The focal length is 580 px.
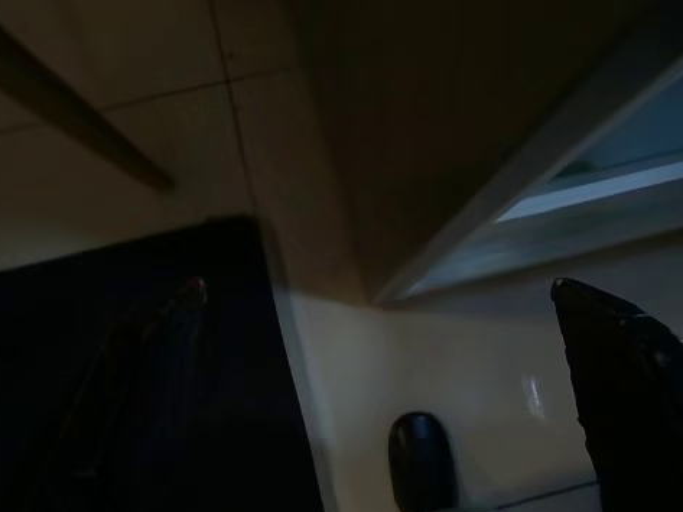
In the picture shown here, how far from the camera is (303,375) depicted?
2.075ft

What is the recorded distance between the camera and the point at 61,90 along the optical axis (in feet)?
1.251

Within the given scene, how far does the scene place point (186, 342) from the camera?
3.94 inches

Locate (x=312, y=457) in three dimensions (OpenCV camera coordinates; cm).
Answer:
(-3.0, 21.2, 61.6)

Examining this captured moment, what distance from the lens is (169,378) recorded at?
9.0cm

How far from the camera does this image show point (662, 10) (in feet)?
0.296

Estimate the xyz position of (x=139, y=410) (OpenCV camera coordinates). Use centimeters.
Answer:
(-2.7, 2.1, 7.8)

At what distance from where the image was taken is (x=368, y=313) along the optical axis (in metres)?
0.645

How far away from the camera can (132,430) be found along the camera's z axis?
76mm

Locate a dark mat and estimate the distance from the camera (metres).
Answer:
(61, 417), 0.073 metres

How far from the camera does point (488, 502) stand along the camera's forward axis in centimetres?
60.1
